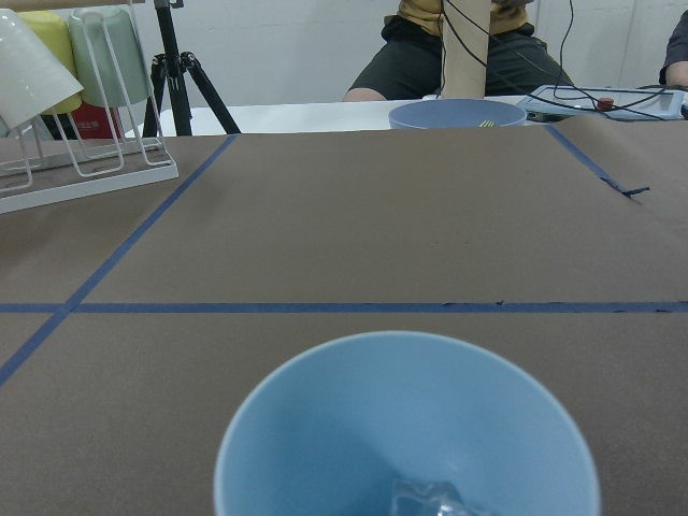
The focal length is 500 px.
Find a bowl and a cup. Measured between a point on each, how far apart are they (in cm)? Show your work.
Bowl: at (369, 411), depth ≈ 14.4 cm
Cup: at (91, 24), depth ≈ 47.0 cm
Offset across the image ≈ 36.3 cm
Depth offset = 47.0 - 14.4 = 32.6 cm
Straight-line distance = √(offset across the image² + depth offset²) = √(36.3² + 32.6²) = 48.8 cm
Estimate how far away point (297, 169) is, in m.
0.53
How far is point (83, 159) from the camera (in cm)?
57.4
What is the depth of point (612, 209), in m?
0.40
